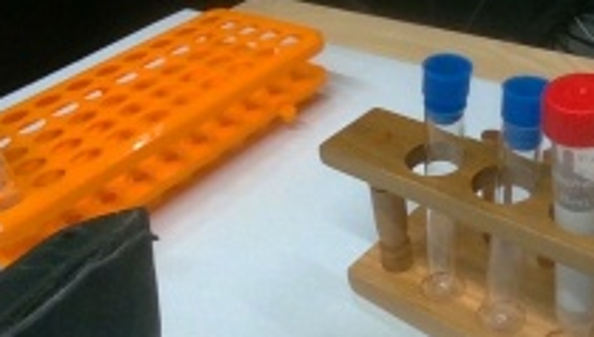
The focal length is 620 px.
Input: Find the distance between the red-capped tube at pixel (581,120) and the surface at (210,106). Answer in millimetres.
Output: 262mm
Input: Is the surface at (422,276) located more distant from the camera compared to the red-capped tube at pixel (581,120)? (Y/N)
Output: Y
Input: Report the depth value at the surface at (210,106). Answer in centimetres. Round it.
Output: 38cm
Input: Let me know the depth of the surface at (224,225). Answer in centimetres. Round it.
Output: 36cm
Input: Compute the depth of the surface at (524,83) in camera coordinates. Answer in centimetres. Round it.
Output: 18cm
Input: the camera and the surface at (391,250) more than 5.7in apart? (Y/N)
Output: Y
